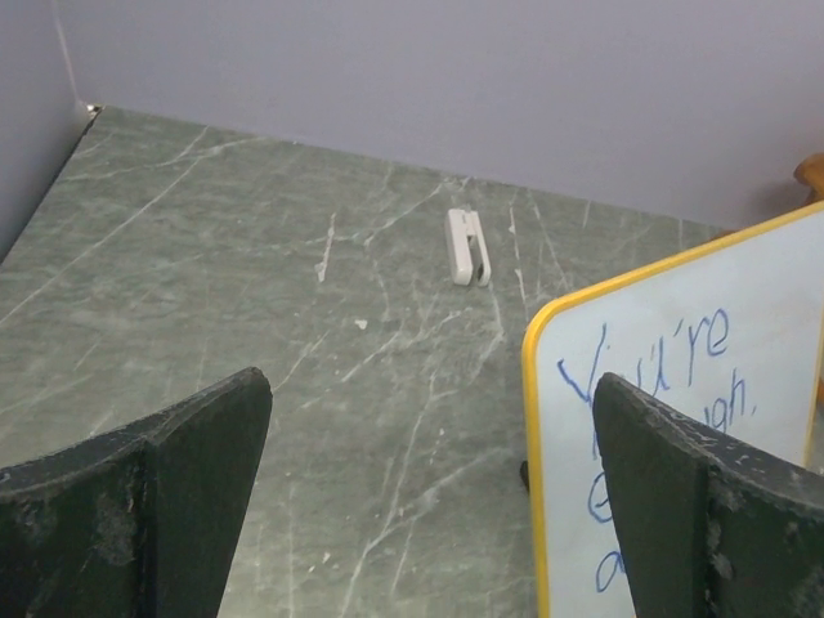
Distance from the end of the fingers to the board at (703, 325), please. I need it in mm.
287 millimeters.
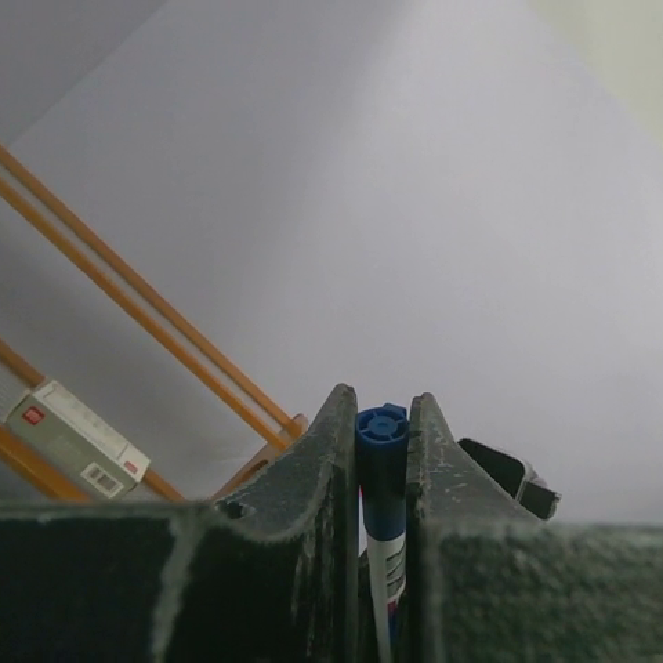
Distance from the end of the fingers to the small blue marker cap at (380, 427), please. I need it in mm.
29 millimeters.
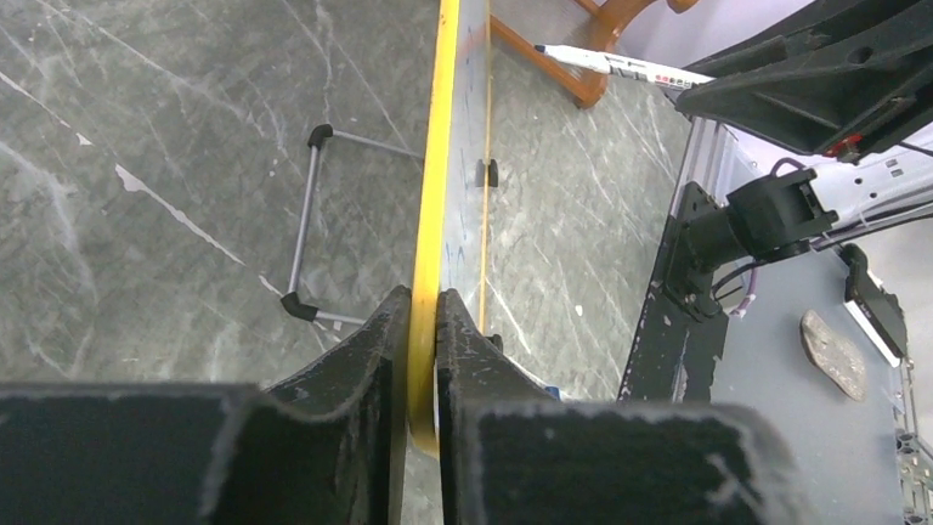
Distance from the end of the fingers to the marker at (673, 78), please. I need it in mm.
207 millimeters.
